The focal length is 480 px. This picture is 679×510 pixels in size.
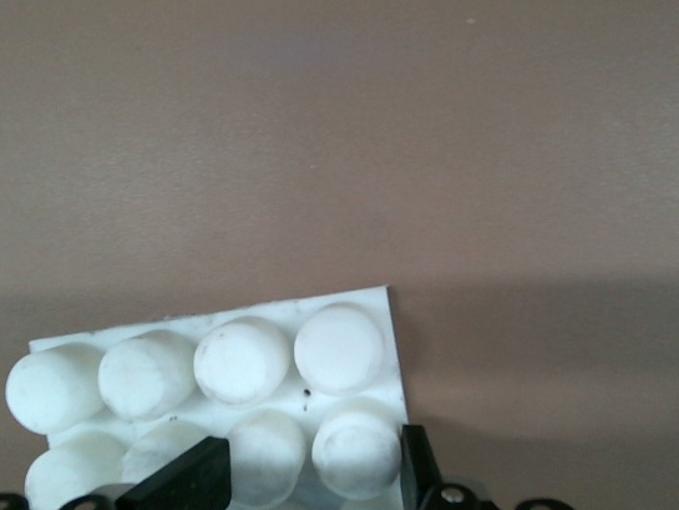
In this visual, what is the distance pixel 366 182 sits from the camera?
0.523ft

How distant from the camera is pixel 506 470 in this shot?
156 mm

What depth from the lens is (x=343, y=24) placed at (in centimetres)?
15.9

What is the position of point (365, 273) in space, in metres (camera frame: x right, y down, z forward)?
(0.009, 0.006, 0.160)

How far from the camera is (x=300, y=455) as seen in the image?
150 millimetres

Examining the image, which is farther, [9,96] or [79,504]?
[9,96]

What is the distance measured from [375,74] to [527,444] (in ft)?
0.431

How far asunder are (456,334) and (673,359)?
6.9 centimetres

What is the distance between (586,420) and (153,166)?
0.551 ft

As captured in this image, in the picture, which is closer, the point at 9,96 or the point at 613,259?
the point at 613,259

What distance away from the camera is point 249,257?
0.164 metres

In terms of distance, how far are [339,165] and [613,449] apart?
0.424ft

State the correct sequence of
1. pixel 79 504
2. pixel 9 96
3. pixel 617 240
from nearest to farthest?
1. pixel 79 504
2. pixel 617 240
3. pixel 9 96

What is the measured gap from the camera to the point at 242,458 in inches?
5.73

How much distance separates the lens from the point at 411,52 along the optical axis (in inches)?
6.18

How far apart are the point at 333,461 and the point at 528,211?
9.9 centimetres

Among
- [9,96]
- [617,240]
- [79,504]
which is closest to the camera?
[79,504]

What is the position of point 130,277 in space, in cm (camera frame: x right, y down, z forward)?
(-7.3, 0.8, 16.9)

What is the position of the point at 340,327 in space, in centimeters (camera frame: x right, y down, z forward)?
(0.0, 2.1, 14.2)

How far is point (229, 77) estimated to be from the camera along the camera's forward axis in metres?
0.164

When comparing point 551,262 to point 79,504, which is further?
point 551,262

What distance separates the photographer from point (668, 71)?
0.488 ft

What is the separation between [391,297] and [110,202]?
0.103 meters
